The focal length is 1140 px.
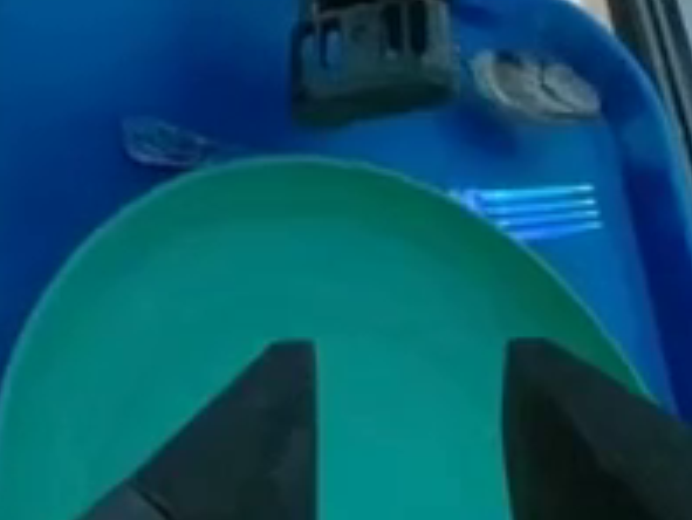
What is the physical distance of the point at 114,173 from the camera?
0.404m

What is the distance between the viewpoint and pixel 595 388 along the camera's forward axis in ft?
0.310

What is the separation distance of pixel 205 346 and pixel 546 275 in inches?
5.40

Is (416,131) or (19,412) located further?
(416,131)

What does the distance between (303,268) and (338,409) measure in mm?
51

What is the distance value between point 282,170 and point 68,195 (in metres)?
0.075

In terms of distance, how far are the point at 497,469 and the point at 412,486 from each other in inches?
1.61

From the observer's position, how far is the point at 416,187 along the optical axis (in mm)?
420

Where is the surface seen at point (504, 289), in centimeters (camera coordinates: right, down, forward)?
(6.0, 1.1, 44.1)

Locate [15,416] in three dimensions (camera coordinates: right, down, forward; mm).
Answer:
(-91, 43, 310)

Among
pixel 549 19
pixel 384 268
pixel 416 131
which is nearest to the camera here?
pixel 384 268

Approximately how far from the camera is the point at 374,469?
0.399 metres

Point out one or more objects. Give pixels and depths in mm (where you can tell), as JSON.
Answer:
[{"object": "spoon", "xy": [535, 82], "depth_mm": 528}, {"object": "green plate", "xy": [219, 310], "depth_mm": 388}, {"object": "fork", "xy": [521, 209]}]

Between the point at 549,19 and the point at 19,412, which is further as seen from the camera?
the point at 549,19

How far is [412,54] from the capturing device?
0.363 meters

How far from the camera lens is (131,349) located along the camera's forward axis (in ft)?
1.185

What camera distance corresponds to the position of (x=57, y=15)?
423 mm

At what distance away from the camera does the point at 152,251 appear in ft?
1.197
